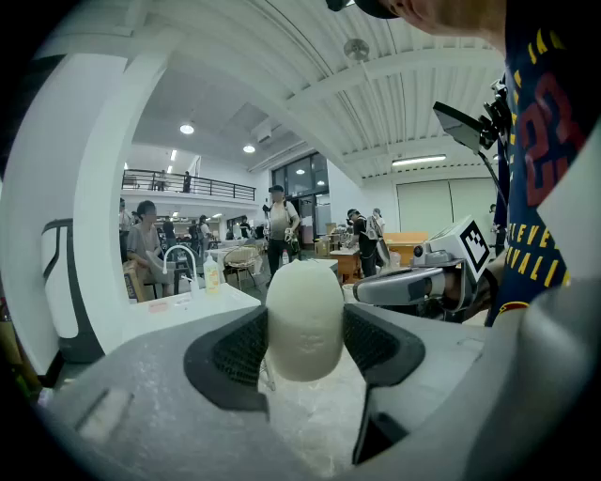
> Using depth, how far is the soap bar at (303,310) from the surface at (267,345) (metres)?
About 0.04 m
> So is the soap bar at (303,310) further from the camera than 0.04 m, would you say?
Yes
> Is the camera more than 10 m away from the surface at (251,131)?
No
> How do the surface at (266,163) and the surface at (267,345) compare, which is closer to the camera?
The surface at (267,345)
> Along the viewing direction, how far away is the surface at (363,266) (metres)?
About 2.35 m
